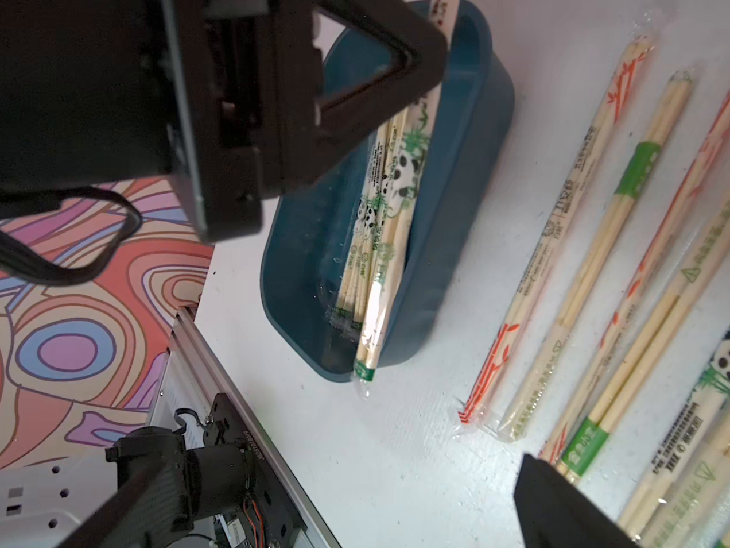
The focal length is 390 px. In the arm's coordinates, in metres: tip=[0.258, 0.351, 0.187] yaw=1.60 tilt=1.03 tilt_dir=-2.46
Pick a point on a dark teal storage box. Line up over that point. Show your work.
Dark teal storage box: pixel (309, 267)
Going straight down, the gripper lands at: (573, 432)
Error right in the picture ≈ -0.221 m
Error up in the picture ≈ 0.127 m
Picture right, in the arm's axes = (cos(yaw), sin(yaw)) = (cos(1.60), sin(1.60)) = (-0.029, 1.000)
Picture up, in the arm's axes = (-sin(yaw), cos(yaw)) = (-1.000, -0.029)
Move = error right × picture right + error up × picture up = -0.221 × (-0.029, 1.000) + 0.127 × (-1.000, -0.029) = (-0.121, -0.225) m
Goal = tip + move = (0.258, 0.351) + (-0.121, -0.225) = (0.137, 0.126) m
Distance to move = √((-0.121)² + (-0.225)²) = 0.255 m
Lined up before moving (within 0.02 m)? 0.255 ≥ 0.02, so no
